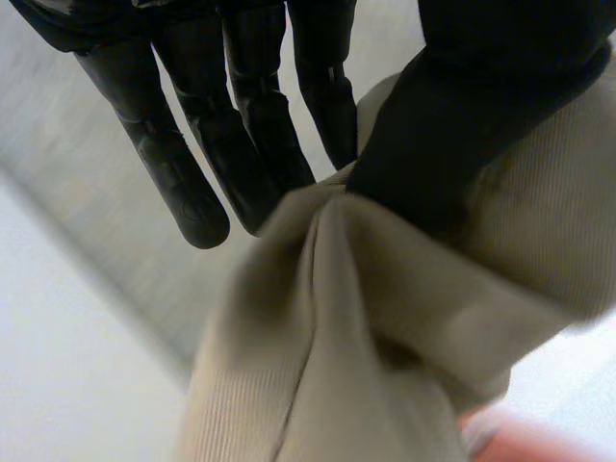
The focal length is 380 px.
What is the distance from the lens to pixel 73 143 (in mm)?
600

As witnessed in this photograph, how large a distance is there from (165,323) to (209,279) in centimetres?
9.9

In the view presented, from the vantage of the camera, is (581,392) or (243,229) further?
(243,229)

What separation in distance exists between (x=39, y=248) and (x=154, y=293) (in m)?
0.200

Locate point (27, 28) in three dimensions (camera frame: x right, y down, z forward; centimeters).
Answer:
(-45.6, -33.4, 60.8)

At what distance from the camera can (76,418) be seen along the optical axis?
0.576 m

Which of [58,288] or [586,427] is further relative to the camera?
[58,288]

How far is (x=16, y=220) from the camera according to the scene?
0.601 m

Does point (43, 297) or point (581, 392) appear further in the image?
point (43, 297)

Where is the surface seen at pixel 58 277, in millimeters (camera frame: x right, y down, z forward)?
(-399, 69, 597)

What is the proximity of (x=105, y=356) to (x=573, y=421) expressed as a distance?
0.618 meters

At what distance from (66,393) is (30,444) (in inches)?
2.98

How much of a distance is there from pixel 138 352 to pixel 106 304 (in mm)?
92

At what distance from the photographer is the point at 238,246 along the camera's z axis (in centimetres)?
58.8

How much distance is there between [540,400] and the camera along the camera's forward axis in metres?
0.413

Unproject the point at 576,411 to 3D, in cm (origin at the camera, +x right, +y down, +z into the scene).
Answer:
(26.2, 17.4, 36.7)

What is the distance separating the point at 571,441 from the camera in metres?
0.347

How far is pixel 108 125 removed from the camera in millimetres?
598

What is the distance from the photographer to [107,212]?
597 mm

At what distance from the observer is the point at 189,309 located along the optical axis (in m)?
0.590

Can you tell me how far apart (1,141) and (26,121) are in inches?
2.03
